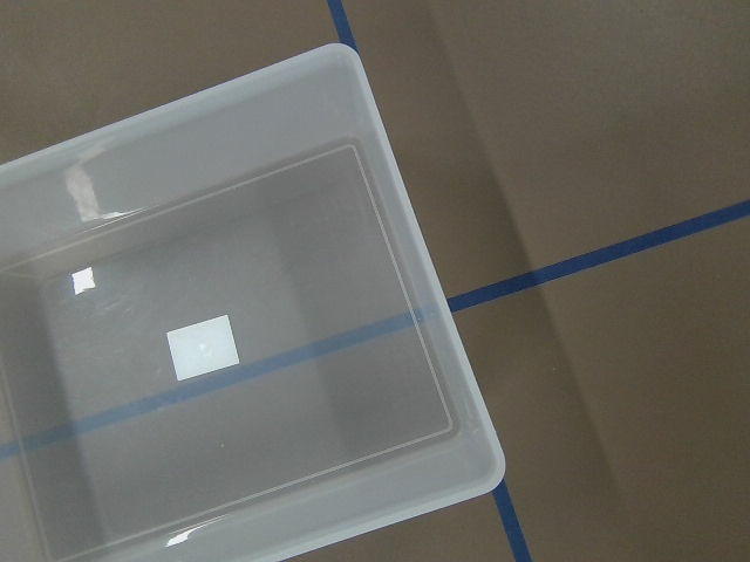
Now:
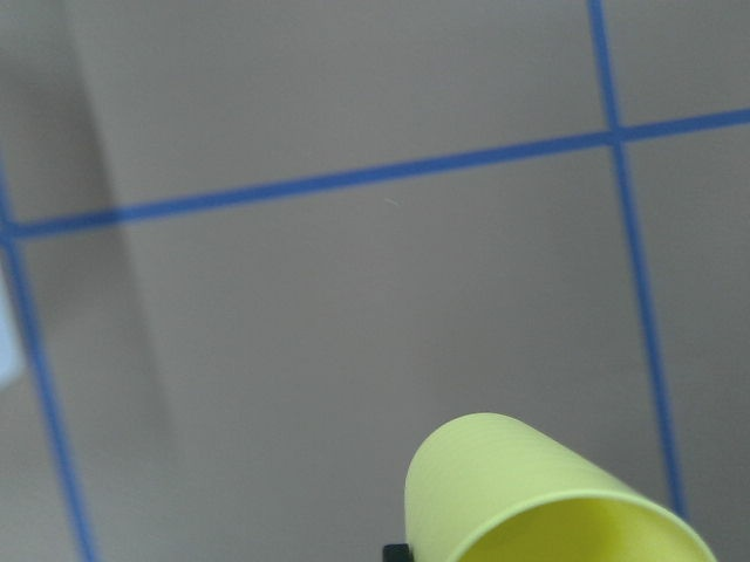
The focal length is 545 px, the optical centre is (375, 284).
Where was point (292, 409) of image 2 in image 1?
out of view
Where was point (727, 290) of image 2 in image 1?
out of view
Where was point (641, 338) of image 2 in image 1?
out of view
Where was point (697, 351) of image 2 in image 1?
out of view
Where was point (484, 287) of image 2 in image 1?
out of view
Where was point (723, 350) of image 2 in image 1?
out of view
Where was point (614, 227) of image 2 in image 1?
out of view
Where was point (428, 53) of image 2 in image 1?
out of view
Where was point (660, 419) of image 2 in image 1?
out of view
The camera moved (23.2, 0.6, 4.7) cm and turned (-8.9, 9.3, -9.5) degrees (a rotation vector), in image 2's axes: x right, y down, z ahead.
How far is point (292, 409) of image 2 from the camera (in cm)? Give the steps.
Match in image 1: out of view, so can't triangulate
Depth ~ 35.1 cm
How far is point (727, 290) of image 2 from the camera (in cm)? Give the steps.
Match in image 1: out of view, so can't triangulate
Depth ~ 37.7 cm
